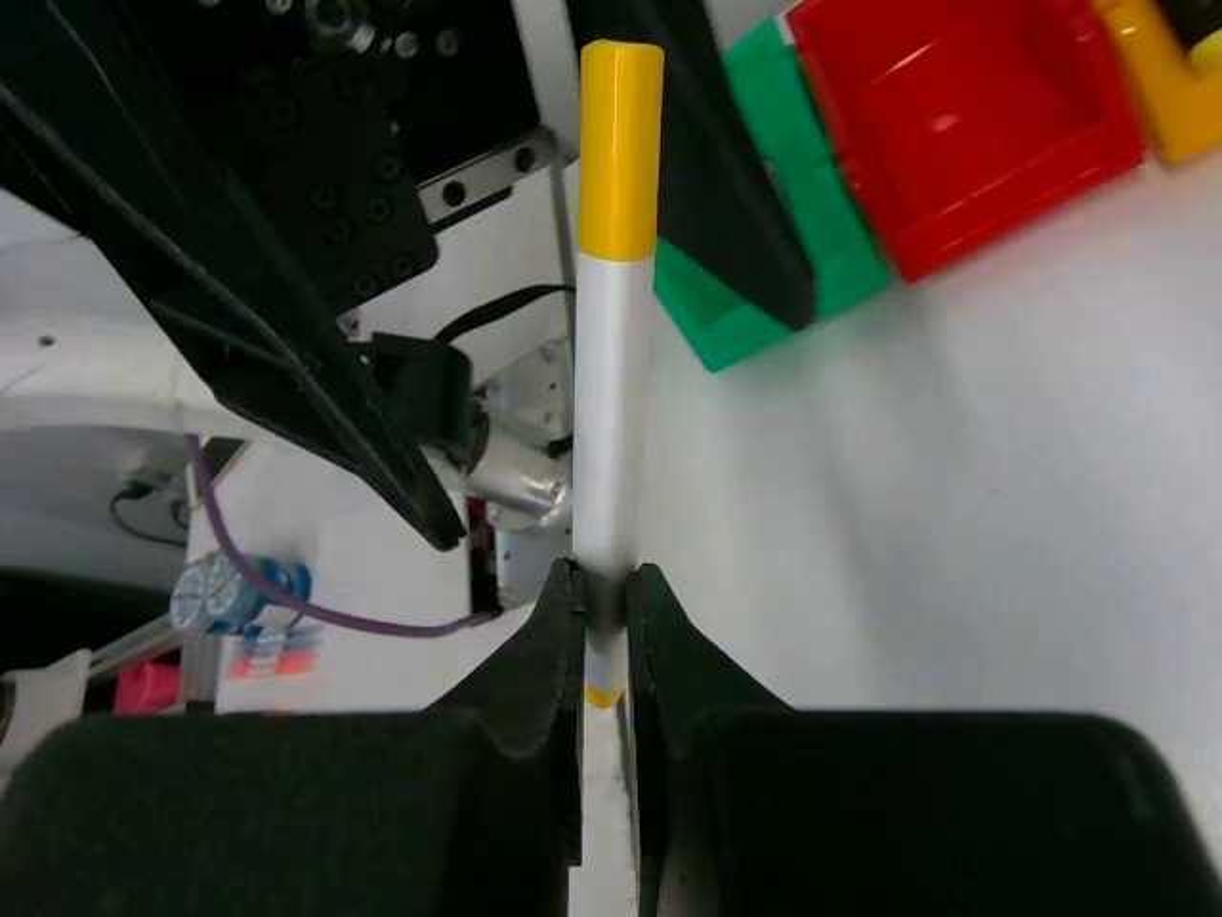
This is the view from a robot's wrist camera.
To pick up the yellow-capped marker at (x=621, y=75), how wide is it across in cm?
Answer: 1.3 cm
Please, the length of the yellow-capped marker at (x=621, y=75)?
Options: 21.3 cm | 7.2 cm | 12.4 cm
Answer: 12.4 cm
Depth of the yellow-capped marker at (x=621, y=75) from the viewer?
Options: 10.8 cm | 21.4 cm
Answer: 10.8 cm
